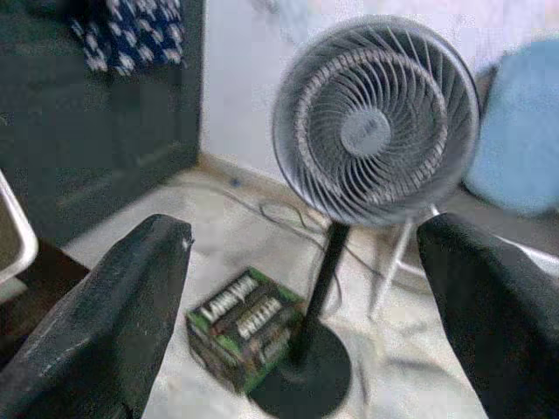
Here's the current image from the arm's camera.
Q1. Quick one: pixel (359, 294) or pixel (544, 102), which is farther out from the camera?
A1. pixel (359, 294)

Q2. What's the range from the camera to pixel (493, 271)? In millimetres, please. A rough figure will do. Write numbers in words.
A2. sixty-nine millimetres

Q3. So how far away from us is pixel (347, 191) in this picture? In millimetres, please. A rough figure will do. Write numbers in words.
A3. four hundred seventy millimetres

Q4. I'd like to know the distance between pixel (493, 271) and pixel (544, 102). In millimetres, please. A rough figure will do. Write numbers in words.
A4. one thousand forty-nine millimetres

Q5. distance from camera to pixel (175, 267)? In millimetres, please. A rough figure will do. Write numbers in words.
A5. ninety millimetres

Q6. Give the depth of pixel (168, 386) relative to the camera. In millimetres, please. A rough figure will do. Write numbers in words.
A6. eight hundred millimetres

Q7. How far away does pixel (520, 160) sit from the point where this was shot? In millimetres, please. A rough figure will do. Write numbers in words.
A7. nine hundred three millimetres

